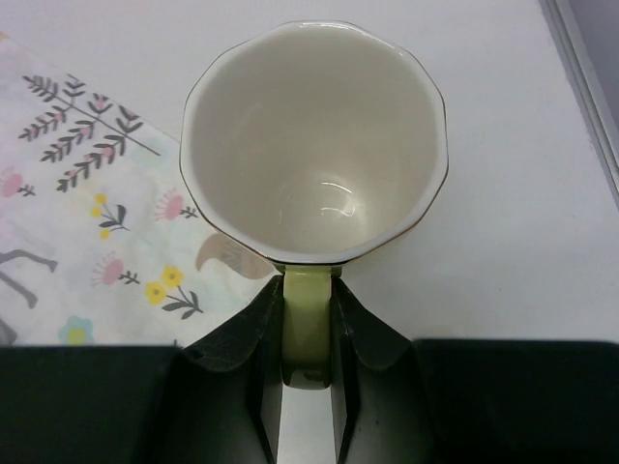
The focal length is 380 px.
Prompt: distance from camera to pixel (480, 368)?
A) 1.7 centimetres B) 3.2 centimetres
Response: B) 3.2 centimetres

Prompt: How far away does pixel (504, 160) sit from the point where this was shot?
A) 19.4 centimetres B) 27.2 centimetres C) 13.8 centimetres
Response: B) 27.2 centimetres

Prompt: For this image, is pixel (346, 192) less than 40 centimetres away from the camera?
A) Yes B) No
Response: A) Yes

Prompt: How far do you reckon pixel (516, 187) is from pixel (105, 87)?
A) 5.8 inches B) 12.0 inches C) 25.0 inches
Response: B) 12.0 inches

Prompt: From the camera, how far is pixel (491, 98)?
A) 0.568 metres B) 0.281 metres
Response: B) 0.281 metres

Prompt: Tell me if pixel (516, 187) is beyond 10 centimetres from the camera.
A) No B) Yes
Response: B) Yes

